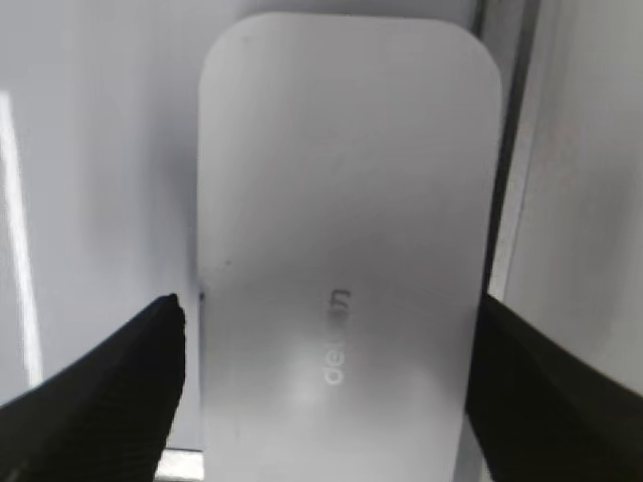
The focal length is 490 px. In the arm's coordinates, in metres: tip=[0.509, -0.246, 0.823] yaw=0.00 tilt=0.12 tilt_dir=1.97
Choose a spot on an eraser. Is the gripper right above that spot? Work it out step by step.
Eraser: at (347, 252)
Going straight down, the gripper lands at: (319, 326)
Offset right in the picture ≈ 0.006 m
Offset up in the picture ≈ 0.021 m
Picture right, in the arm's axes = (cos(yaw), sin(yaw)) = (cos(0.00), sin(0.00)) = (1.000, 0.000)
Picture up, in the arm's axes = (-sin(yaw), cos(yaw)) = (0.000, 1.000)
Move = offset right · picture right + offset up · picture up = 0.006 · (1.000, 0.000) + 0.021 · (0.000, 1.000) = (0.006, 0.021) m
Goal = tip + move = (0.509, -0.246) + (0.006, 0.021) = (0.515, -0.225) m
Length of the move = √(0.006² + 0.021²) = 0.022 m
Lined up (within 0.02 m)? 0.022 ≥ 0.02, so no
